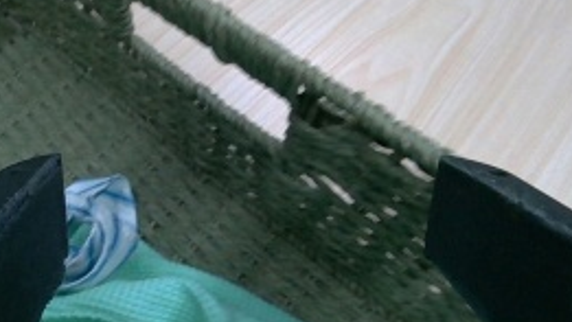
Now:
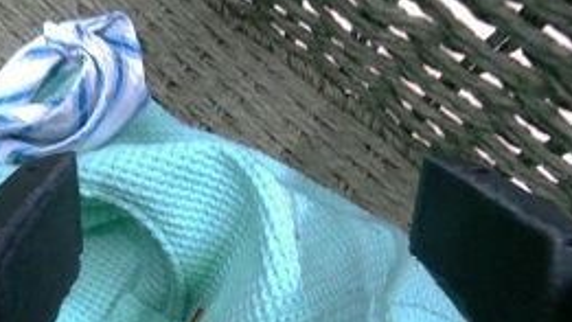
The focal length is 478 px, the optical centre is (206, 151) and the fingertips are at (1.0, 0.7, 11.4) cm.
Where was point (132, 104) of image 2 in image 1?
[125, 250]
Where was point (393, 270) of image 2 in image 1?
out of view
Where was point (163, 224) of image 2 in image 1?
out of view
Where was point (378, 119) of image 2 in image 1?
[311, 248]
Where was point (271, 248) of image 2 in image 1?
out of view
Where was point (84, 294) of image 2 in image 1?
out of view
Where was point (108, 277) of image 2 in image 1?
out of view
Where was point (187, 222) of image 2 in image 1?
out of view
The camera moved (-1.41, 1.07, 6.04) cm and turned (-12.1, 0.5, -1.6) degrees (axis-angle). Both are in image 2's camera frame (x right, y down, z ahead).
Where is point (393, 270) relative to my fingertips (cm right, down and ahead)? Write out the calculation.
In image 1: out of view, so can't triangulate
Depth ≈ 12.0 cm
Right of the camera = (x - centre x) · depth / focal length = (393 - 206) · 12.0 / 478 = 4.7 cm
Down from the camera = (y - centre y) · depth / focal length = (270 - 151) · 12.0 / 478 = 3.0 cm
From the fingertips = (right, down, depth) - fingertips = (4.7, 3.0, 12.0) - (1.0, 0.7, 11.4) = (3.7, 2.3, 0.6) cm
Would closing now pinch that exact spot? no
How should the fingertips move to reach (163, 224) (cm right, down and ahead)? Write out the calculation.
In image 1: out of view, so can't triangulate
Depth ≈ 12.0 cm
Right of the camera = (x - centre x) · depth / focal length = (163 - 206) · 12.0 / 478 = -1.1 cm
Down from the camera = (y - centre y) · depth / focal length = (224 - 151) · 12.0 / 478 = 1.8 cm
From the fingertips = (right, down, depth) - fingertips = (-1.1, 1.8, 12.0) - (1.0, 0.7, 11.4) = (-2.1, 1.1, 0.6) cm
Would closing now pinch that exact spot? maybe
